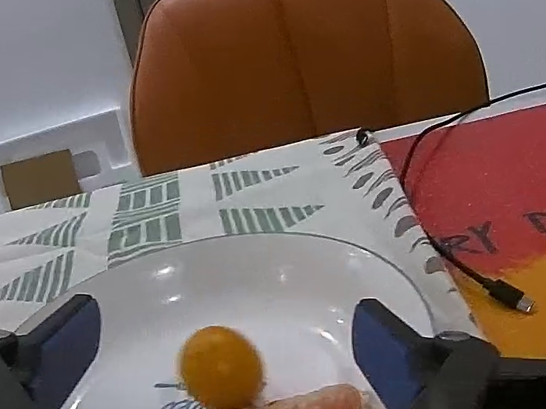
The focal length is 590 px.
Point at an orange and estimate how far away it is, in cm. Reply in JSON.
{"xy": [221, 365], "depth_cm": 23.9}
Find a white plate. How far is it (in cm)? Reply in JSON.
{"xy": [290, 291], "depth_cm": 29.7}
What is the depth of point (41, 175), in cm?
177.7
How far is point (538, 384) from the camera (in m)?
0.080
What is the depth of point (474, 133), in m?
0.484
